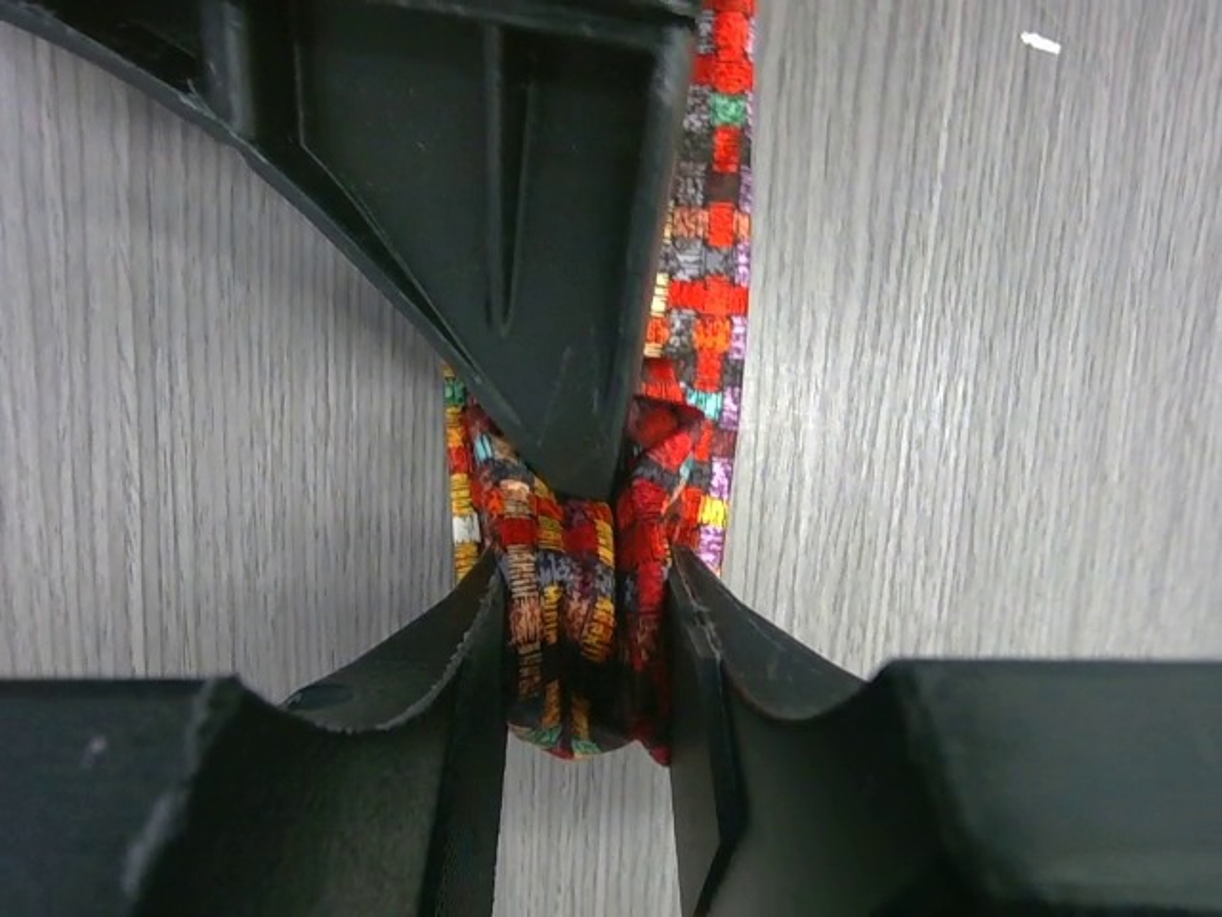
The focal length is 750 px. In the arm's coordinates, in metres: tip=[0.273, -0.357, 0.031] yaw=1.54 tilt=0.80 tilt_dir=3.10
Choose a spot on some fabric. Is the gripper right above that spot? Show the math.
Fabric: pixel (583, 562)
Going straight down, the gripper lands at: (595, 554)
Gap right in the picture: about -0.002 m
Gap up in the picture: about 0.002 m
Picture right, in the arm's axes = (cos(yaw), sin(yaw)) = (cos(1.54), sin(1.54)) = (0.031, 1.000)
Picture up, in the arm's axes = (-sin(yaw), cos(yaw)) = (-1.000, 0.031)
Move = gap right * picture right + gap up * picture up = -0.002 * (0.031, 1.000) + 0.002 * (-1.000, 0.031) = (-0.002, -0.002) m
Goal = tip + move = (0.273, -0.357) + (-0.002, -0.002) = (0.271, -0.359) m
Length of the move = sqrt((-0.002)^2 + (-0.002)^2) = 0.003 m
Lined up (within 0.02 m)? 0.003 < 0.02, so yes
